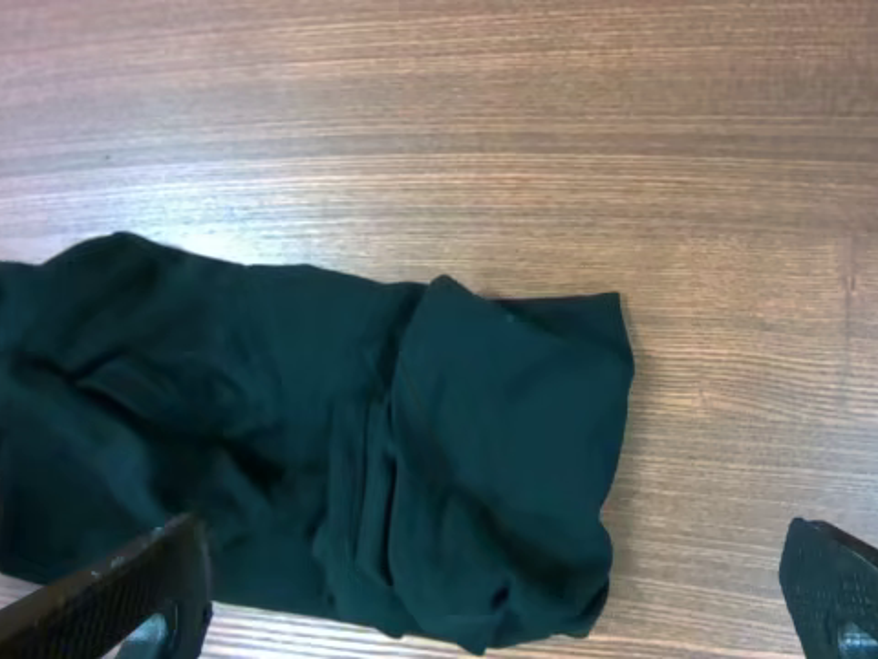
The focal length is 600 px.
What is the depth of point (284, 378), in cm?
33.9
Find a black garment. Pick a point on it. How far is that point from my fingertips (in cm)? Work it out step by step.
Where the fingertips would meet: pixel (508, 545), depth: about 9.5 cm
Black garment: pixel (379, 421), depth: about 32.8 cm
Forward = object depth - fingertip depth = 32.8 - 9.5 = 23.3 cm
Right of the fingertips: about -7.2 cm
Down from the fingertips: about 1.7 cm
Straight-line distance = sqrt(forward^2 + right^2 + down^2) = sqrt(23.3^2 + (-7.2)^2 + 1.7^2) = 24.4 cm
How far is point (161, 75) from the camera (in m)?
0.395
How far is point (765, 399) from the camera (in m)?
0.319
